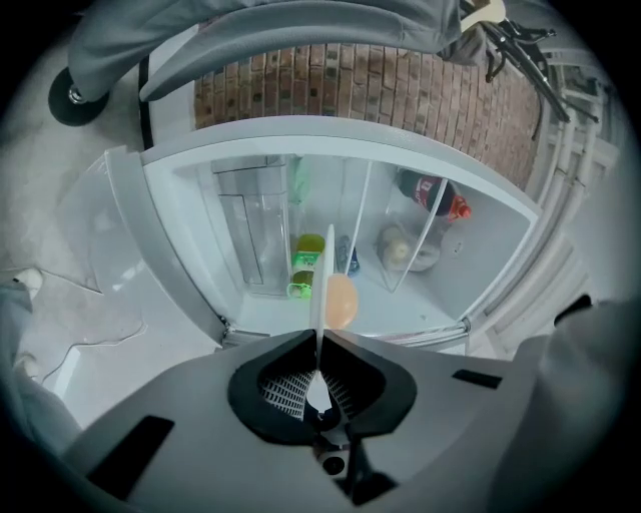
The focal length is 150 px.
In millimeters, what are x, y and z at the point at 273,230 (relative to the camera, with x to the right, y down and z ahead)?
(-103, -53, 337)

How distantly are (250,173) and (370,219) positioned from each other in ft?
1.72

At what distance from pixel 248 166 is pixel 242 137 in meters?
0.13

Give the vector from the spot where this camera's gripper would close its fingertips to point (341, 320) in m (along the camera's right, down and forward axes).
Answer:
(0.013, 0.010, 0.027)

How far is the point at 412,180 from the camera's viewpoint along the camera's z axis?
0.42 metres

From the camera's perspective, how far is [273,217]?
31.8 centimetres

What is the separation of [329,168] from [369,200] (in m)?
0.21

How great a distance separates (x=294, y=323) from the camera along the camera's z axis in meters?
0.41

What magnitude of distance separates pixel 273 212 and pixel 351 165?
372 mm

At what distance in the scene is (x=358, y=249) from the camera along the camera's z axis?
694 mm

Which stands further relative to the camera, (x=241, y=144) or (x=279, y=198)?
(x=279, y=198)

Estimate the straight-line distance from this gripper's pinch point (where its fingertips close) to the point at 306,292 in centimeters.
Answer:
29.7

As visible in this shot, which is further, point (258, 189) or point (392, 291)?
point (392, 291)

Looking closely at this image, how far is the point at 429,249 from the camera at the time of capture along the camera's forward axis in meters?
0.51

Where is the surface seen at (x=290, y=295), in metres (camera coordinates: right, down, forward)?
(-0.081, 0.119, 0.427)

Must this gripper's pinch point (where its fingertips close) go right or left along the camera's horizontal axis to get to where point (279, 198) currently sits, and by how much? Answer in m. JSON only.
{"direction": "left", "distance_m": 0.088}

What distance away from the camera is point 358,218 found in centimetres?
33.7

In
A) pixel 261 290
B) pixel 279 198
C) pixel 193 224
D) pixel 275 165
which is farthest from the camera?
pixel 261 290

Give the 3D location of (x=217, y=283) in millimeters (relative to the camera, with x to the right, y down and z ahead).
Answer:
(-223, 64, 296)

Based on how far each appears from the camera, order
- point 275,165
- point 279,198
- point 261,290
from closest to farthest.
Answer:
1. point 275,165
2. point 279,198
3. point 261,290

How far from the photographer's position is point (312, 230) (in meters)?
0.67

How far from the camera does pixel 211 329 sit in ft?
1.04

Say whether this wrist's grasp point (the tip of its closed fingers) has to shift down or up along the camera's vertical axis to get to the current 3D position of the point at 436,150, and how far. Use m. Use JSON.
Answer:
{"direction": "up", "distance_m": 0.176}

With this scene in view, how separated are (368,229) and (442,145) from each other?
54.7cm

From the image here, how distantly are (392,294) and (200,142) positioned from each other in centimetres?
61.9

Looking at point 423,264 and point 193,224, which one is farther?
point 423,264

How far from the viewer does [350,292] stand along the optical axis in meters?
0.14
